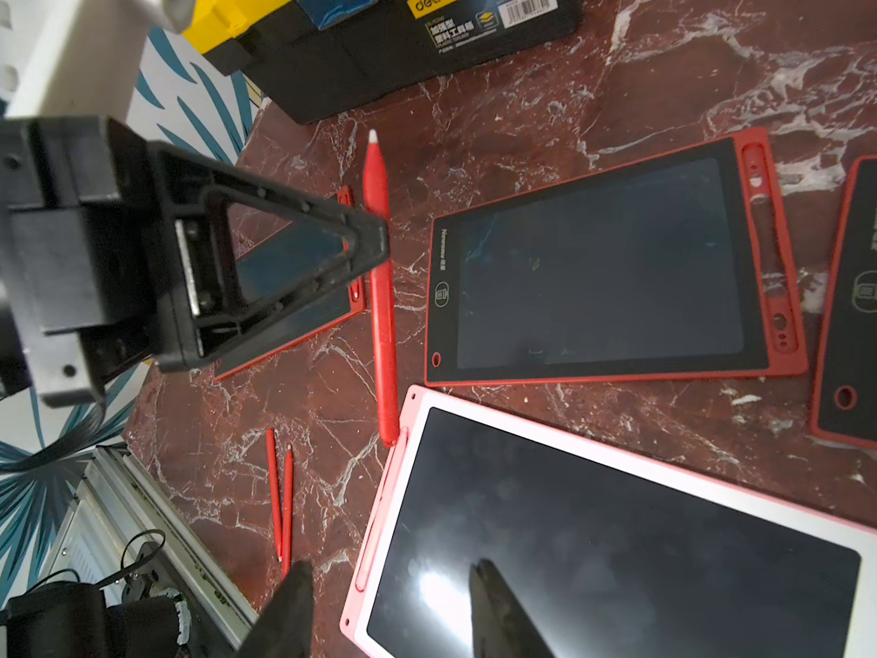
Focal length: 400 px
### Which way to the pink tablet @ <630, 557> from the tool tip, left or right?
right

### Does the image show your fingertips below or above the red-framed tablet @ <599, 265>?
below

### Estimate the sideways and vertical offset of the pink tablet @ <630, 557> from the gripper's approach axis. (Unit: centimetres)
13.7 centimetres to the right, 11.2 centimetres down

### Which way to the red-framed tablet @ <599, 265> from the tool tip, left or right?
right

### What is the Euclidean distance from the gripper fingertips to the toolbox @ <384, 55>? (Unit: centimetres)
42.2 centimetres

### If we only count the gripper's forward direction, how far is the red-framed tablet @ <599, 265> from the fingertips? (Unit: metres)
0.209 metres

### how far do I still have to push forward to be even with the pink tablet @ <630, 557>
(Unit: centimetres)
9.4 centimetres

